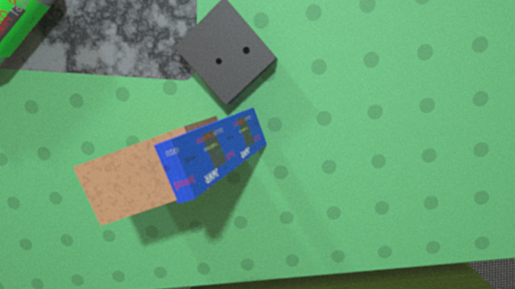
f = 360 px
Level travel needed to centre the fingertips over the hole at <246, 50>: 12 centimetres
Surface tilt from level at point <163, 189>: 0 degrees
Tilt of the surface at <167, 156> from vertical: 77 degrees
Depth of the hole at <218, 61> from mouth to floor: 1 centimetre
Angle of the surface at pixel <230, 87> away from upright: 90 degrees
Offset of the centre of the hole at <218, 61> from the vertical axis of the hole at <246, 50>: 3 centimetres
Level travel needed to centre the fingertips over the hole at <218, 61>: 13 centimetres
